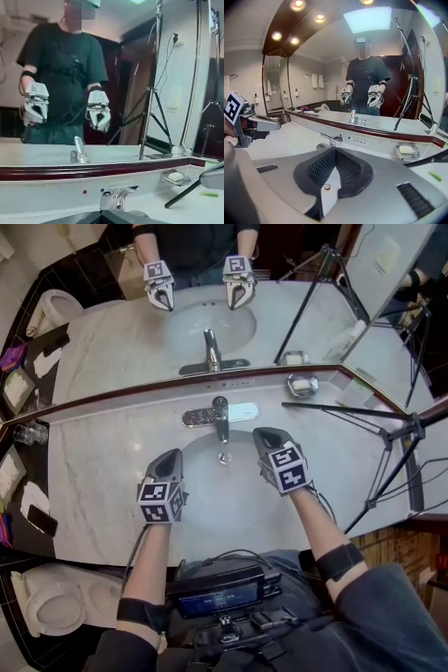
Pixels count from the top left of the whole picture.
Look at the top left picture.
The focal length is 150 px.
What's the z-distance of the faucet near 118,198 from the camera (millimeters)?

268 millimeters

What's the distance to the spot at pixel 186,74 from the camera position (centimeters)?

99 centimeters

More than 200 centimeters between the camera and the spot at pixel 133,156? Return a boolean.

False

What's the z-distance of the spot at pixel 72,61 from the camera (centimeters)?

87 centimeters

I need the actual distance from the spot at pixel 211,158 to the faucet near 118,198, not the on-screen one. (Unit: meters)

0.53 meters

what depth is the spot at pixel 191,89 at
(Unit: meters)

0.94 meters

